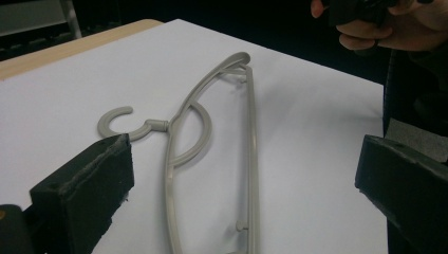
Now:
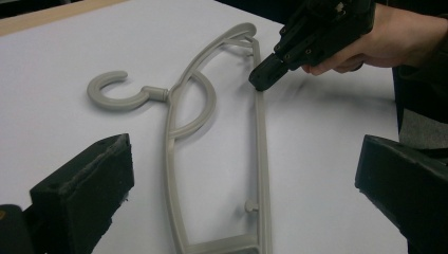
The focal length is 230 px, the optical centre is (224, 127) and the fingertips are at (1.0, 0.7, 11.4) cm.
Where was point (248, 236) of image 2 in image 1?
[239, 252]
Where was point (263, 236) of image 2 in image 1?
[252, 251]
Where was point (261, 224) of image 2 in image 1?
[250, 241]
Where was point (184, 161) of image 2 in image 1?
[181, 187]
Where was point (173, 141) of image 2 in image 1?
[172, 169]
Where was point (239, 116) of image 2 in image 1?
[232, 142]
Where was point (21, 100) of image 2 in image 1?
[40, 135]
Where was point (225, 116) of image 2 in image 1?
[220, 143]
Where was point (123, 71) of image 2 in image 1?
[129, 106]
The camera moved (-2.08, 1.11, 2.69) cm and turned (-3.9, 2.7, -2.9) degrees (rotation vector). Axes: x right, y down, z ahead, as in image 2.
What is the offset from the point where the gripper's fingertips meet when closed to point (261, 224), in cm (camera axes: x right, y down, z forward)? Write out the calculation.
Same point in image 1: (250, 241)
Lens distortion: small
With the camera's turn undone = (250, 241) rotated by (3.9, -2.7, 2.9) degrees = (233, 223)
Parallax in x = 233 − 261 = -28 px
Pixels from centre = 233 − 224 = 9 px
Depth = (focal length × move right − pixels from centre × move ahead) ÷ parallax = (230 × (-2.08) − 9 × 2.69) ÷ (-28) = (-478.4 − 24.21) ÷ (-28) = -502.61 ÷ (-28) = 18.0 cm
Right of the camera = (x − centre x) × depth ÷ focal length = (261 − 224) × 18.0 ÷ 230 = 2.9 cm
Down from the camera = (y − centre y) × depth ÷ focal length = (224 − 127) × 18.0 ÷ 230 = 7.6 cm
Offset = (right, down, depth) − fingertips = (2.9, 7.6, 18.0) − (1.0, 0.7, 11.4) = (1.9, 6.9, 6.6) cm
Would the fingertips close on that exact spot? no
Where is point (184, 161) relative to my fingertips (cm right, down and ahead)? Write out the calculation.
Same point in image 1: (181, 187)
Lens distortion: small
With the camera's turn undone = (181, 187) rotated by (3.9, -2.7, 2.9) degrees = (168, 169)
Parallax in x = 168 − 184 = -16 px
Pixels from centre = 168 − 224 = -56 px
Depth = (focal length × move right − pixels from centre × move ahead) ÷ parallax = (230 × (-2.08) − (-56) × 2.69) ÷ (-16) = (-478.4 − (-150.64)) ÷ (-16) = -327.76 ÷ (-16) = 20.5 cm
Right of the camera = (x − centre x) × depth ÷ focal length = (184 − 224) × 20.5 ÷ 230 = -3.6 cm
Down from the camera = (y − centre y) × depth ÷ focal length = (161 − 127) × 20.5 ÷ 230 = 3.0 cm
Offset = (right, down, depth) − fingertips = (-3.6, 3.0, 20.5) − (1.0, 0.7, 11.4) = (-4.6, 2.3, 9.1) cm
Would the fingertips close on that exact spot? no
